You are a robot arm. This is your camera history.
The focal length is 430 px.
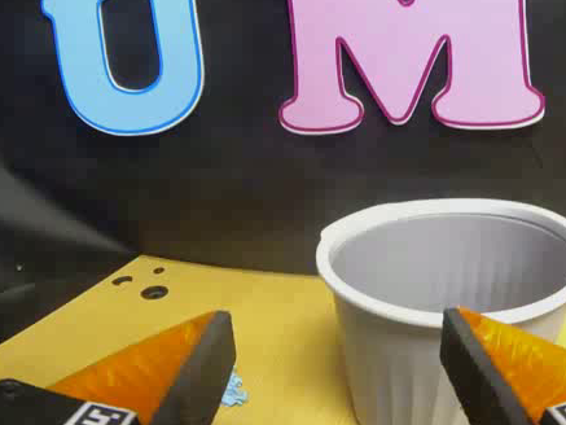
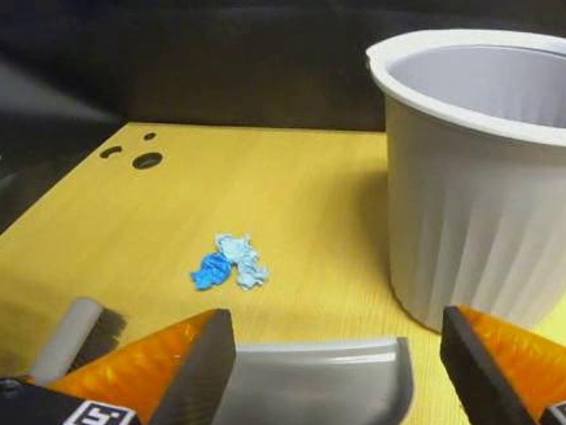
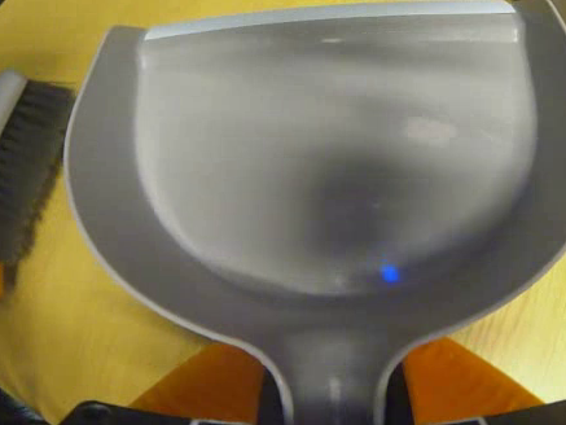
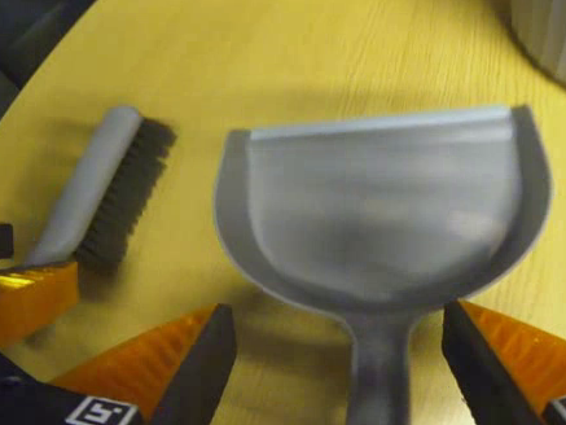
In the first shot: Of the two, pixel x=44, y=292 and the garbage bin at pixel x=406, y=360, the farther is pixel x=44, y=292.
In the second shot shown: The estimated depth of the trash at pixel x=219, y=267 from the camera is 0.435 metres.
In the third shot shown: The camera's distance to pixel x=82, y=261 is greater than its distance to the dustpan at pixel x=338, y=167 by 0.068 metres.
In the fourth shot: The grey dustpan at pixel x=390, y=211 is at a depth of 0.235 metres.
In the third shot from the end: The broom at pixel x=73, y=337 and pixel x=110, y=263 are 0.154 metres apart.
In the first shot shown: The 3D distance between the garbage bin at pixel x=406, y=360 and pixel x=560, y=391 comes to 0.188 metres.
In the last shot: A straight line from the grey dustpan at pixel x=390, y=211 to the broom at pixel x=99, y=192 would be 0.192 metres long.
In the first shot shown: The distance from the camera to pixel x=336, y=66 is 0.499 metres.
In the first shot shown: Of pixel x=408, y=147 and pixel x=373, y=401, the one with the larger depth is pixel x=408, y=147.
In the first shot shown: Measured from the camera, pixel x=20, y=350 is 0.544 metres away.
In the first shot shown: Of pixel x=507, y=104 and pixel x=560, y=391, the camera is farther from pixel x=507, y=104.
